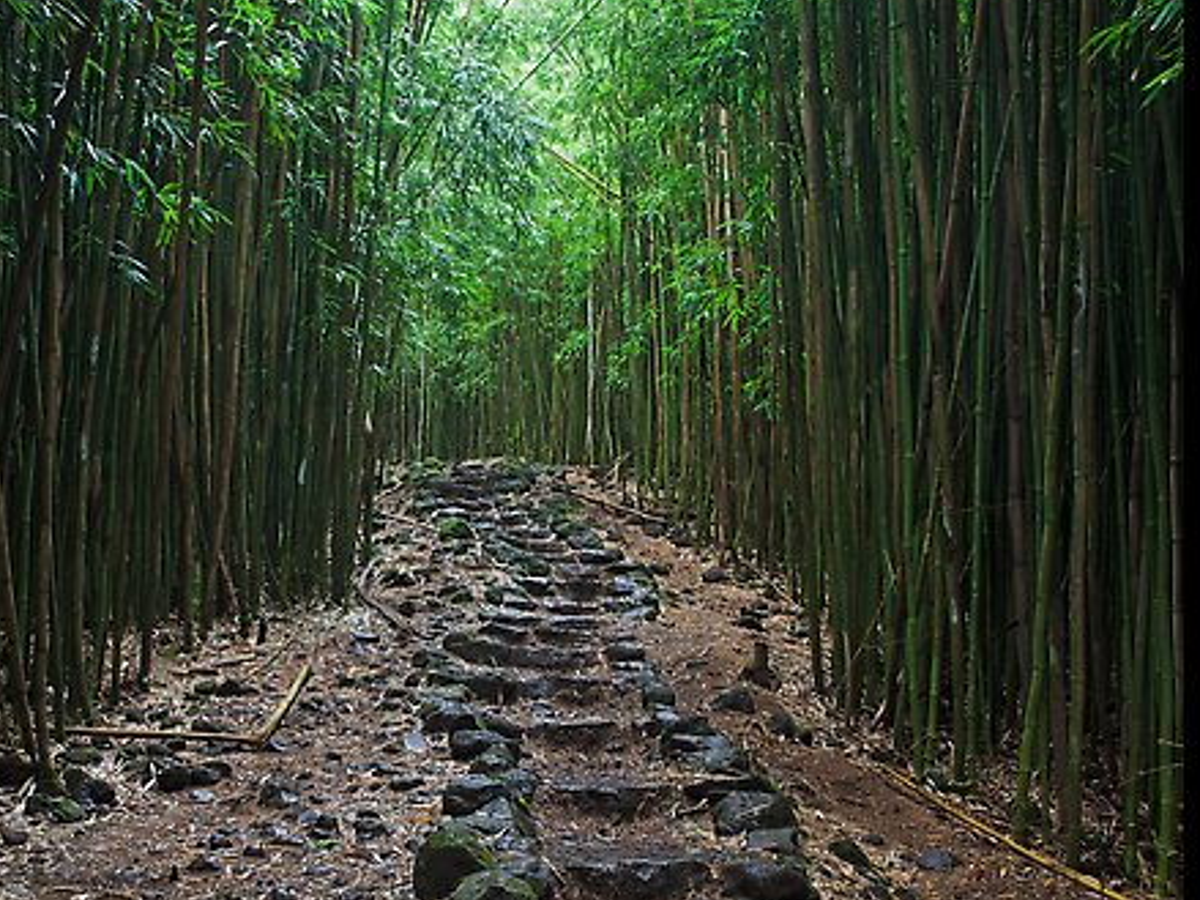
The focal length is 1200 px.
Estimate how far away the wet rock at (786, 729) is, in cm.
345.3
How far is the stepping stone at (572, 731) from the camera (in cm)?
346.9
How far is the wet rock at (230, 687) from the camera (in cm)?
375.8
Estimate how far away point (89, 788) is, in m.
2.711
